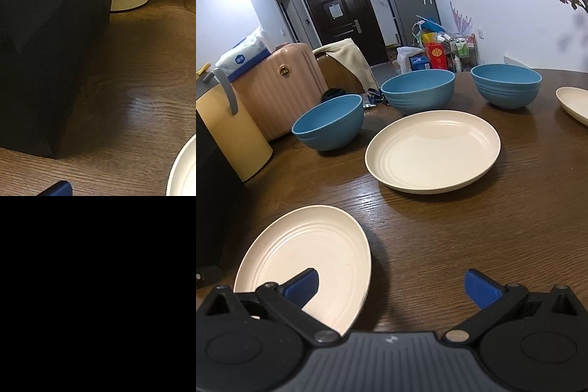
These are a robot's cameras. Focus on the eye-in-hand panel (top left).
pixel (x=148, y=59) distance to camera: 348 mm
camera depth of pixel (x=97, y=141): 266 mm
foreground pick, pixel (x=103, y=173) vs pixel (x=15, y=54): pixel (x=15, y=54)
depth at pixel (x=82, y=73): 312 mm
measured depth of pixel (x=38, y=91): 197 mm
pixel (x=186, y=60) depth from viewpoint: 345 mm
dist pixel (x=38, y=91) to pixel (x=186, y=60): 228 mm
